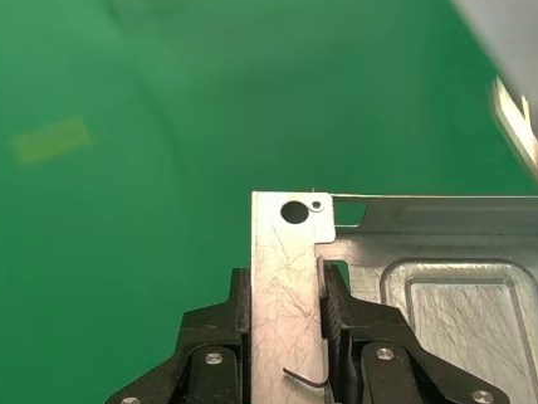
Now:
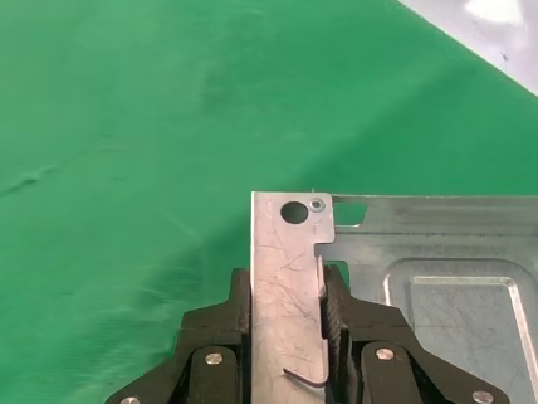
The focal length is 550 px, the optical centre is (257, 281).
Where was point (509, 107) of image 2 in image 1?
out of view
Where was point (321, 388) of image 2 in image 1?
moved
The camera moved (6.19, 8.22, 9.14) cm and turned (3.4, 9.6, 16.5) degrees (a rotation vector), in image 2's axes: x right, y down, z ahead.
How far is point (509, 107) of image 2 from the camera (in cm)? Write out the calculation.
In image 1: out of view, so can't triangulate
Depth by eye ≈ 27.0 cm
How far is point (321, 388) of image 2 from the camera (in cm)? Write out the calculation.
In image 1: it moved, so can't triangulate
Depth by eye ≈ 12.7 cm
